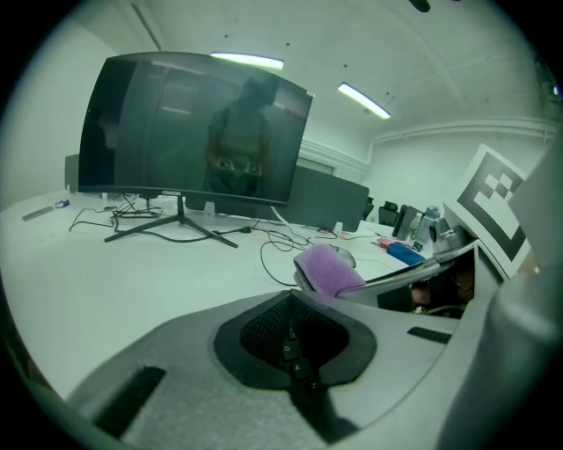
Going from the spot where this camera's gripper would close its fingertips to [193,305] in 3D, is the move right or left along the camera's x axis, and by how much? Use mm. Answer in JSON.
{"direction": "left", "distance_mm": 130}

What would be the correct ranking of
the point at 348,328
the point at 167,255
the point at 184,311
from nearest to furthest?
the point at 348,328
the point at 184,311
the point at 167,255

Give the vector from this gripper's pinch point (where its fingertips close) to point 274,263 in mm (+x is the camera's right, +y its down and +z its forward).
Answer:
(-33, 30, 171)

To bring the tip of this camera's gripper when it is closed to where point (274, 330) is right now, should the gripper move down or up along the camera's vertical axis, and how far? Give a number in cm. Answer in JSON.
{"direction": "down", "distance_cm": 1.7}

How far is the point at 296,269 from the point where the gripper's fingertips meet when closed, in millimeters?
39

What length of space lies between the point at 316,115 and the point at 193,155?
3.59 metres

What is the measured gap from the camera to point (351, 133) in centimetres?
288.7

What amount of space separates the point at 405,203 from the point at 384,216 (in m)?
0.69

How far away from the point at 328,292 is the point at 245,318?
0.312ft

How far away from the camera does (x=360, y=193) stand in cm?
57.2

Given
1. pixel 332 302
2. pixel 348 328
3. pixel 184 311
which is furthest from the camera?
pixel 184 311

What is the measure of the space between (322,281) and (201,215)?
485 millimetres

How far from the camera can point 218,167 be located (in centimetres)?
28.5

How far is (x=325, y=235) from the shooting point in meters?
0.56

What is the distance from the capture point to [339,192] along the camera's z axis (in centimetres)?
55.0

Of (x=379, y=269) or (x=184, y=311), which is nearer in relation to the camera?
(x=184, y=311)

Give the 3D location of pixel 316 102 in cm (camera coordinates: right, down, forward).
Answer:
(72.0, -296.4, 250.7)

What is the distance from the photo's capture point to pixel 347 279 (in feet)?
0.41

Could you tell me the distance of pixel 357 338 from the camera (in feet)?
0.14

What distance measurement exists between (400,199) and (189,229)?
3.52 m

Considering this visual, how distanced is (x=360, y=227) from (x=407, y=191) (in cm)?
255.8

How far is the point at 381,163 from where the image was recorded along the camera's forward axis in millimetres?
2850

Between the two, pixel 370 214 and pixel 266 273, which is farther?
pixel 370 214

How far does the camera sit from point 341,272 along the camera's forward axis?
5.15 inches

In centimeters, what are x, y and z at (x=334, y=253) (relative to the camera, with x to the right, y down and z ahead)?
(5.7, 3.4, 15.1)

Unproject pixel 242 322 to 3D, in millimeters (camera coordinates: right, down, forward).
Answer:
(-22, 50, 56)

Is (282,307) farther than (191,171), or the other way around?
(191,171)
